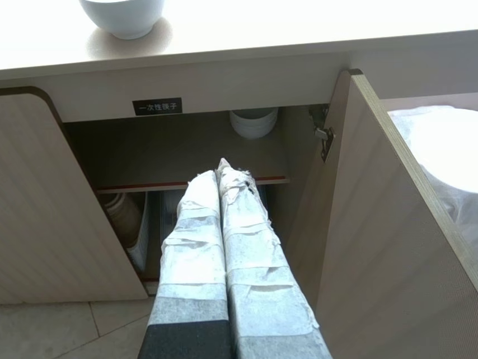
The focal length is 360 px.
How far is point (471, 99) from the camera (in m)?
0.834
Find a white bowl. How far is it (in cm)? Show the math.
Location: (126, 15)
Endpoints: (90, 18), (159, 18)
Size in the image = 159 - 90 = 69 px
Real size ~ 7.8 cm
Depth = focal length * real size / size in the image = 360 * 7.8 / 69 = 40.7 cm
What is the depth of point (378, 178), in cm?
40.0
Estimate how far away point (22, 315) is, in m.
1.190
